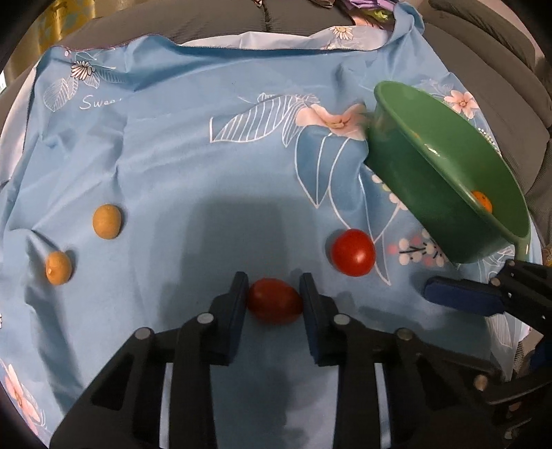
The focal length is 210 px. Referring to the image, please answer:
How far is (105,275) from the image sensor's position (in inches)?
4.46

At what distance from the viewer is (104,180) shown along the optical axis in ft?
0.393

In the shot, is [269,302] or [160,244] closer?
[269,302]

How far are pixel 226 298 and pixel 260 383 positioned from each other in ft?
0.187

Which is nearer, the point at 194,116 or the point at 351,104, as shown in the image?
the point at 194,116

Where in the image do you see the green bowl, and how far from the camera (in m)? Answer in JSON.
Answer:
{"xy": [431, 180], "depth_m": 0.102}

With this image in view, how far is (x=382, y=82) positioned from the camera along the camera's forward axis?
146 mm

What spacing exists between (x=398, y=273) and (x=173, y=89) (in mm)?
365

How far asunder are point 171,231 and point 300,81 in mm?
287

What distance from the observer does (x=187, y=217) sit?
144 millimetres

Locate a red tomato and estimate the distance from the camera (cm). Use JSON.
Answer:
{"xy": [274, 301], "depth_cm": 10.1}

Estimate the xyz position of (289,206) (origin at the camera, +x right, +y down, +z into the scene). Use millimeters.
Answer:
(10, -15, 156)

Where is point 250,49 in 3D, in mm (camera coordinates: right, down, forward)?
(-54, -360, 320)

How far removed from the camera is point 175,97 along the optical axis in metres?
0.231

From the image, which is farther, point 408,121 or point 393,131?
point 408,121

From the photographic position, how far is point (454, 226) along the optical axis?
0.334ft

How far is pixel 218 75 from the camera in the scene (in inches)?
11.02

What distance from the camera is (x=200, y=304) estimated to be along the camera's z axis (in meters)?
0.116

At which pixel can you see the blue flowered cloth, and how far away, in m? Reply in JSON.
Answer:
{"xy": [206, 155], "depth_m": 0.157}

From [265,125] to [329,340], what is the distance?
172 mm
